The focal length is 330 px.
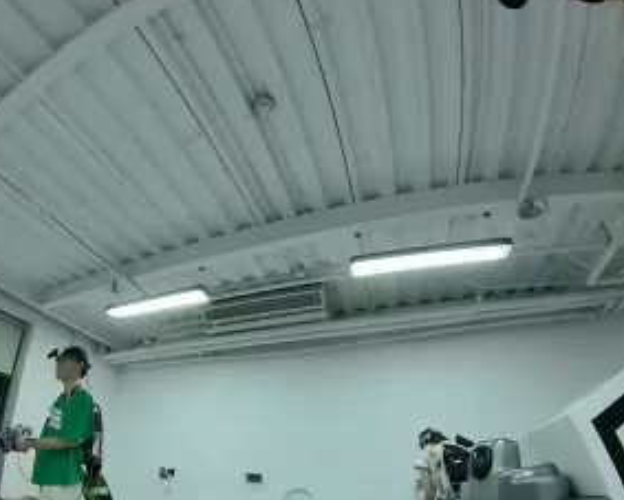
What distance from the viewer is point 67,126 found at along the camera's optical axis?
1793 mm

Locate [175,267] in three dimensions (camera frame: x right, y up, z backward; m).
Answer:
(-1.168, -0.112, -2.754)

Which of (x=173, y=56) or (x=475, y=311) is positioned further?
(x=475, y=311)

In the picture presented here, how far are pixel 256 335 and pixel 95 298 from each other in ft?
6.33

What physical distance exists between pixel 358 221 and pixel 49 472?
264.6cm

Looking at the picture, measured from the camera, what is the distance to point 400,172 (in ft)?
8.10

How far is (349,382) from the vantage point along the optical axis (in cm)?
350.1

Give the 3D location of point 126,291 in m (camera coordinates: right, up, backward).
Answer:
(-1.992, -0.372, -3.256)

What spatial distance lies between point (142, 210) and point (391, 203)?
1.88m

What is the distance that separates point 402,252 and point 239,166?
1.31 metres

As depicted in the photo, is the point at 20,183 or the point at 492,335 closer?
the point at 20,183

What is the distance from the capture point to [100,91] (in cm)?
170.4

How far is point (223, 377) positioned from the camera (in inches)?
146.81

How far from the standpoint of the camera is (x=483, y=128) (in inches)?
85.61

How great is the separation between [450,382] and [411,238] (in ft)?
5.23

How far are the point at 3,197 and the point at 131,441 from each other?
3.31 metres

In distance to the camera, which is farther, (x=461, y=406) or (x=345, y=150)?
(x=461, y=406)

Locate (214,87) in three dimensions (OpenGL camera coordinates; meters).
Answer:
(-0.493, 0.942, -1.850)

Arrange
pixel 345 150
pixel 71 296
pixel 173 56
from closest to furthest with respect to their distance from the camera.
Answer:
pixel 173 56 → pixel 345 150 → pixel 71 296

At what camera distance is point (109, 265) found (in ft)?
8.31

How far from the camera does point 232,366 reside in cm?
380.3

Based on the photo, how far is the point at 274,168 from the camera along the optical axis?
7.637ft

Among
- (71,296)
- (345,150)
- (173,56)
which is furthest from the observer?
(71,296)
